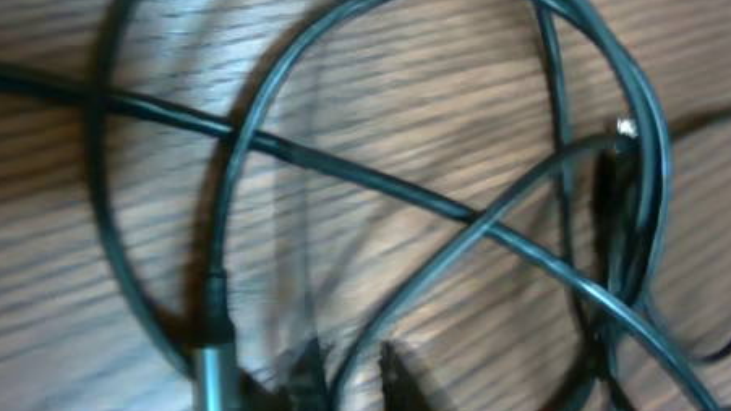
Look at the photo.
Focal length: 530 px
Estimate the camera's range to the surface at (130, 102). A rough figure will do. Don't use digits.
Eleven centimetres
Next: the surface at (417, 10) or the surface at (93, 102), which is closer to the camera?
The surface at (93, 102)
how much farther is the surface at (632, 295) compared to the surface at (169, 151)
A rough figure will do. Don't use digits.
Five centimetres
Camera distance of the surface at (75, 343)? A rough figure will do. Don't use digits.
Twelve centimetres
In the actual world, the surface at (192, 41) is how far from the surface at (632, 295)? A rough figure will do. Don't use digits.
Fifteen centimetres
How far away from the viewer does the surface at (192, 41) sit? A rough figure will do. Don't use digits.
Eleven centimetres
